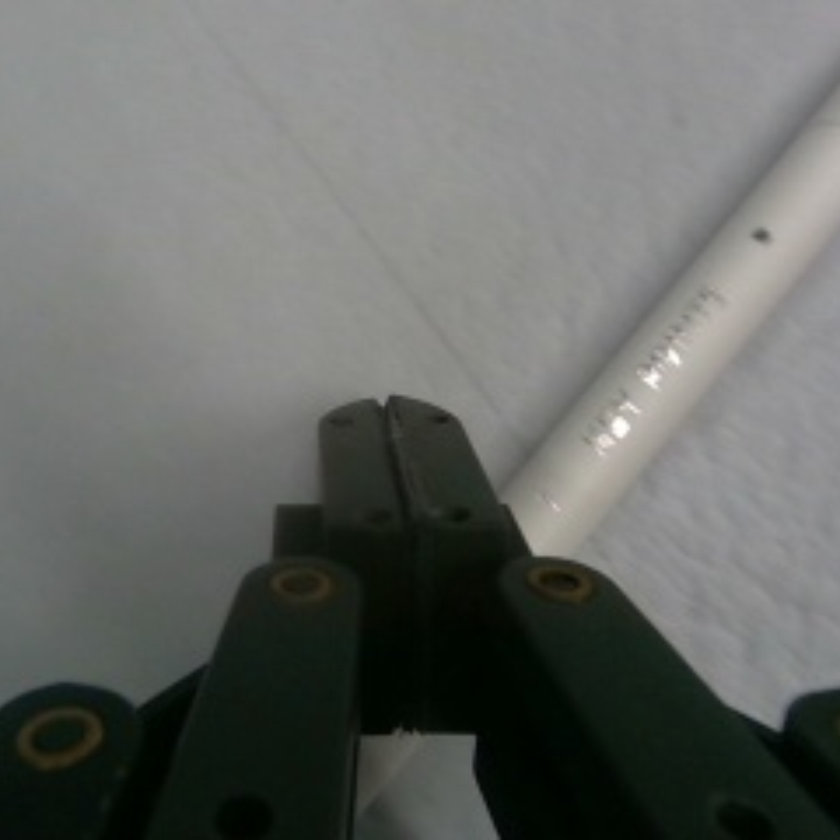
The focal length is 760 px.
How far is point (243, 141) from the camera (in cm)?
12.3
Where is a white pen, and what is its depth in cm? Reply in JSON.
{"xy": [729, 299], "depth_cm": 11.4}
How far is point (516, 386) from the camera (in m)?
0.115
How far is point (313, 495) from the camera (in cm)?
11.5
